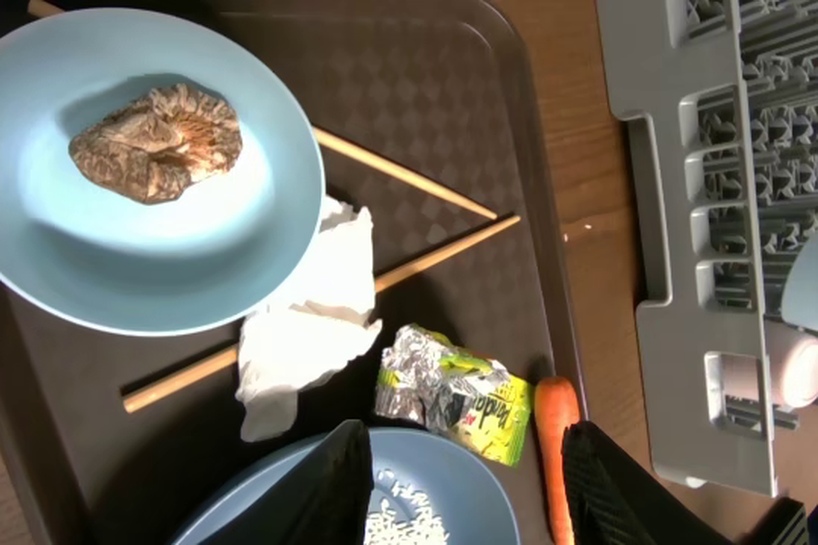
If the carrot near x=555, y=398 were nudged toward the picture's centre line, which way would it travel, left or right?
Answer: left
From the camera's perspective, if the gripper moves sideways to knock the carrot near x=555, y=398 aside, is the gripper side farthest from the carrot near x=555, y=398 its left or right?
Answer: left
